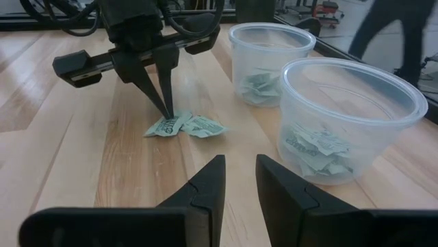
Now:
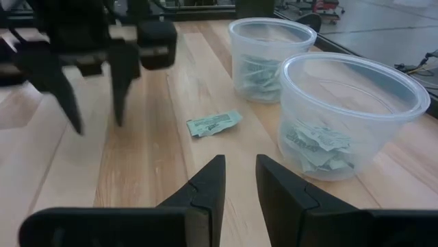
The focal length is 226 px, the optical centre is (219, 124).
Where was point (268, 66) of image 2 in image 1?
[268, 71]
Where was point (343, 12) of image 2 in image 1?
[342, 16]
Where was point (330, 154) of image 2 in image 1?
[329, 158]
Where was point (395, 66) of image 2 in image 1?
[395, 70]
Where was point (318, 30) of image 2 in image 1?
[317, 34]
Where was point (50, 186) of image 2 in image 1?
[50, 188]
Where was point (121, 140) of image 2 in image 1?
[121, 143]
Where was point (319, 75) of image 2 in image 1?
[319, 79]
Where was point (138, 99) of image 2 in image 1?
[139, 102]
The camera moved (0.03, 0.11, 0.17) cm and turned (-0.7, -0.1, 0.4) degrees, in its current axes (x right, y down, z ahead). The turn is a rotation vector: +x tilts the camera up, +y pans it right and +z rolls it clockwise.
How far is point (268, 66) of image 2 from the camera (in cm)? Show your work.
In image 1: (268, 71)
Lens distortion: small
Corrected for the turn = (268, 71) rotated by (0.7, 0.1, -0.4) degrees = (268, 68)
Disparity in y = 68 − 66 = 2 px, too small to triangulate
Depth ≈ 26.1 cm
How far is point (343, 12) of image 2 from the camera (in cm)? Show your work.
In image 1: (342, 16)
Lens distortion: small
Corrected for the turn = (342, 16) rotated by (0.7, 0.1, -0.4) degrees = (342, 12)
Disparity in x = 342 − 343 = -1 px, too small to triangulate
Depth ≈ 371.7 cm
